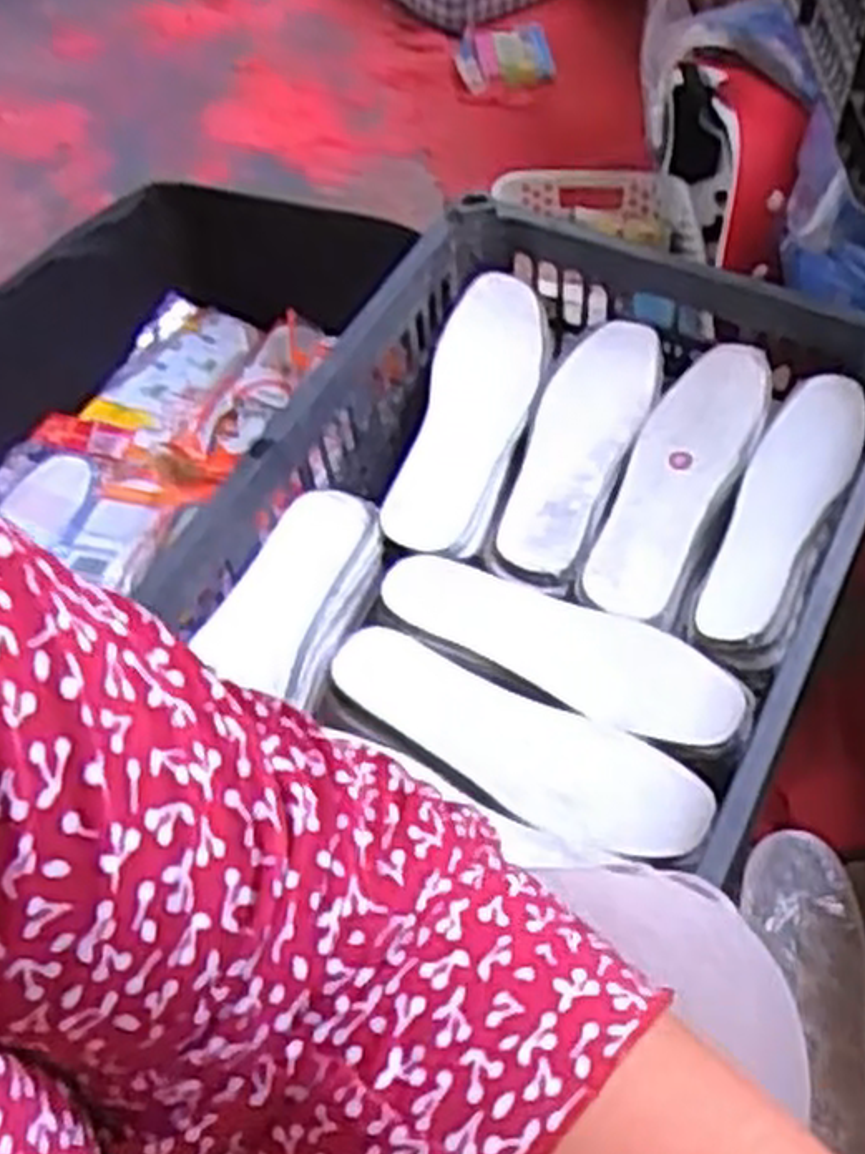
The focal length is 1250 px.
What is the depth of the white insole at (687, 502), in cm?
79.7
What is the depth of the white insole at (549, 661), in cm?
71.6
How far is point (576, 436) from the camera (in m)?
0.800
